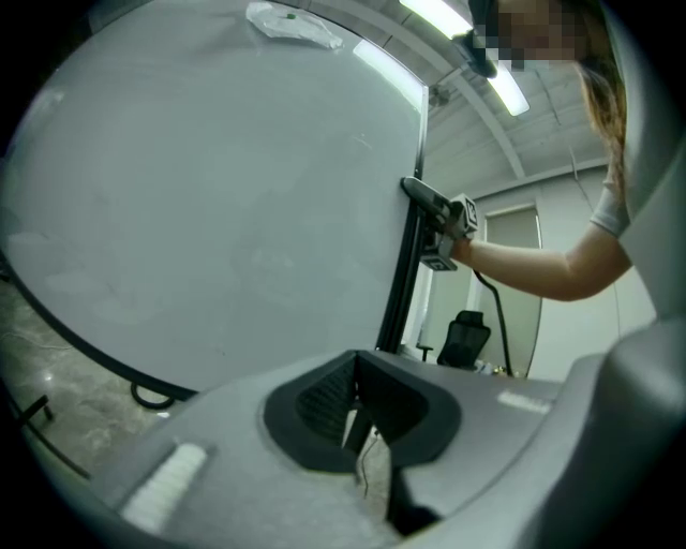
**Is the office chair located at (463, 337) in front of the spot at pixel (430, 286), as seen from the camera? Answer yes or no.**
yes

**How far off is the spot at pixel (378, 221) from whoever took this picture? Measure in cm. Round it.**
21 centimetres

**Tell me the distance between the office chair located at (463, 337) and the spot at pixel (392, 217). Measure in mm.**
1742 millimetres

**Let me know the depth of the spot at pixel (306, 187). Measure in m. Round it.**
0.16 metres

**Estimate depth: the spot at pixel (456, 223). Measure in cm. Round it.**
26 centimetres

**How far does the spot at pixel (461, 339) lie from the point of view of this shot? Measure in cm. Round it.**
137 centimetres

